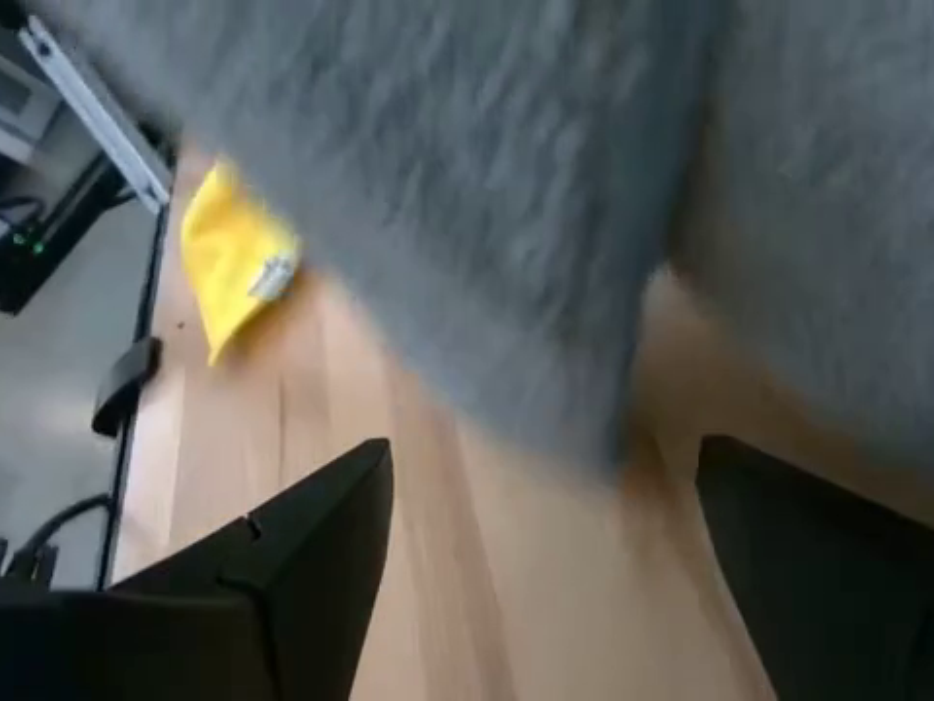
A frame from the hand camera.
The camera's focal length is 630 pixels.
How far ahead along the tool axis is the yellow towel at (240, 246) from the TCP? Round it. 18 cm
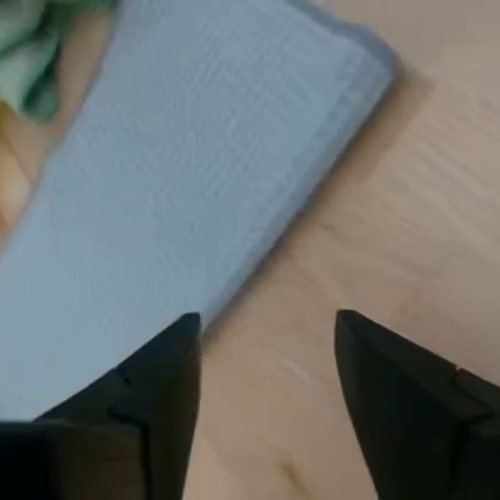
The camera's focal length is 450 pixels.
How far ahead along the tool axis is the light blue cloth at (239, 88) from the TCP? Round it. 16 cm
